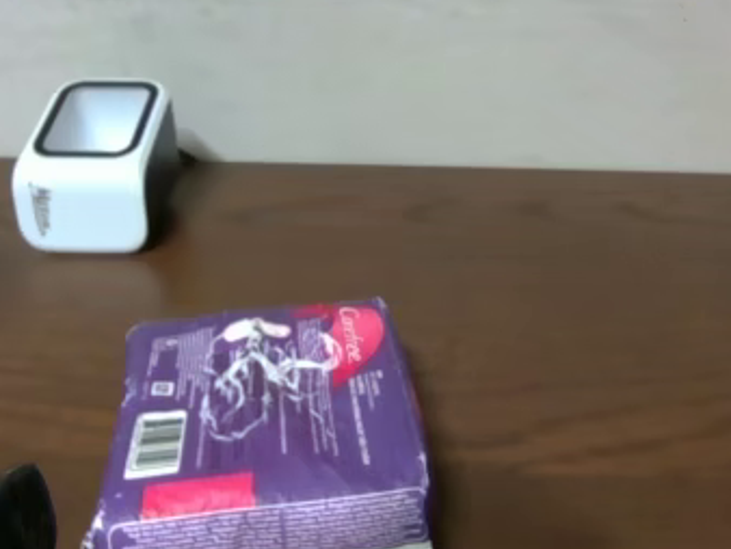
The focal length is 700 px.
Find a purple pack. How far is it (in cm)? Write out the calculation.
Pixel: (260, 511)
Edge pixels: (104, 478), (421, 436)
Apparent span = √((421 − 104)² + (478 − 436)²) = 320 px
Real span ≈ 10.7 cm
Distance = focal length × real span ÷ apparent span = 700 × 10.7 ÷ 320 = 23.4 cm
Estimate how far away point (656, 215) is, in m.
0.525
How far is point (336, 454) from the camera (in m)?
0.236
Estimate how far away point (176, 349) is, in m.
0.287
